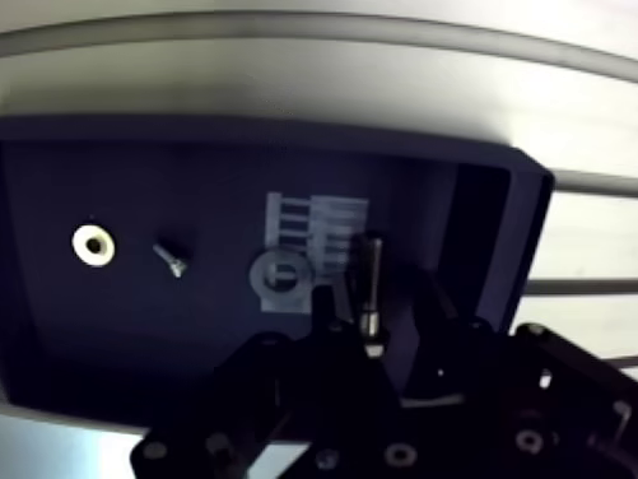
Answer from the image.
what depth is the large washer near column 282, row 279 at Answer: 7 in
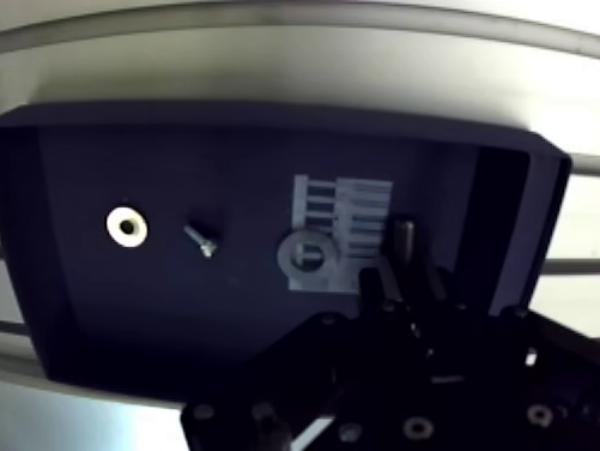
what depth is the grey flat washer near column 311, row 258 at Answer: 7 in
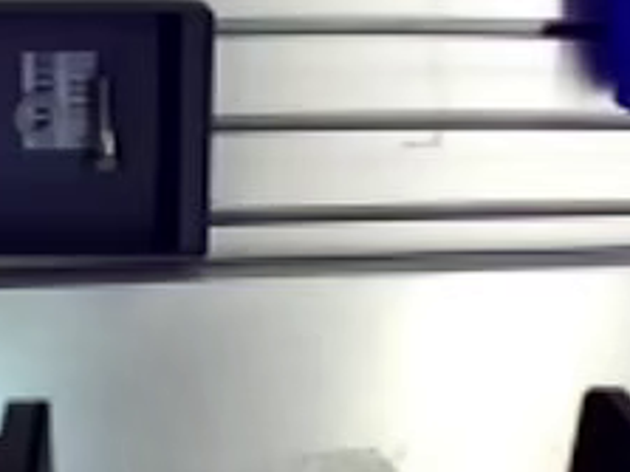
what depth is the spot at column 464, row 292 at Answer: 23 in
